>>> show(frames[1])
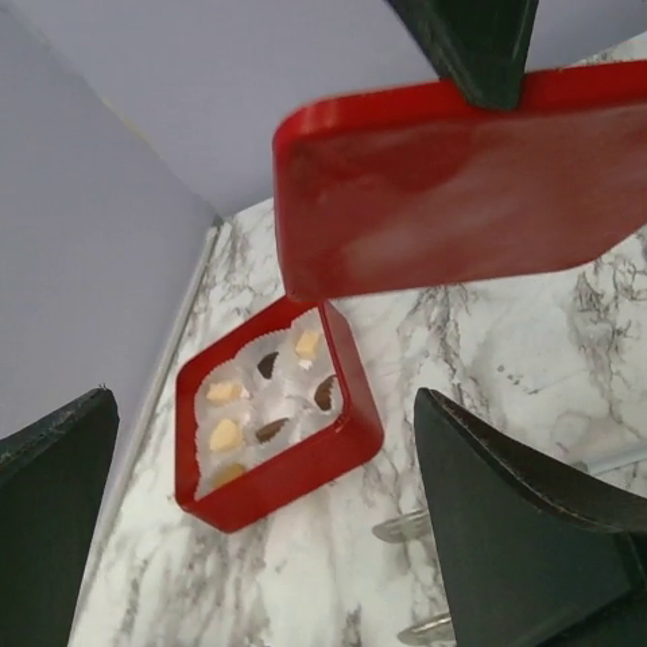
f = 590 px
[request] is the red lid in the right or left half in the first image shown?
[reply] right
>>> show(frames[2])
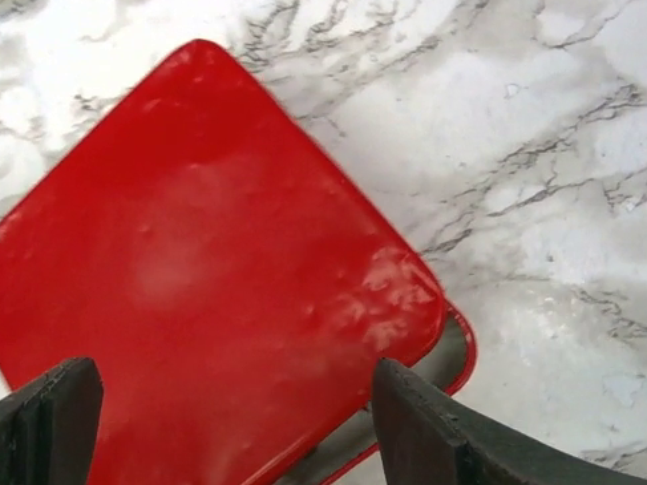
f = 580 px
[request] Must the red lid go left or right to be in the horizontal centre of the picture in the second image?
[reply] right
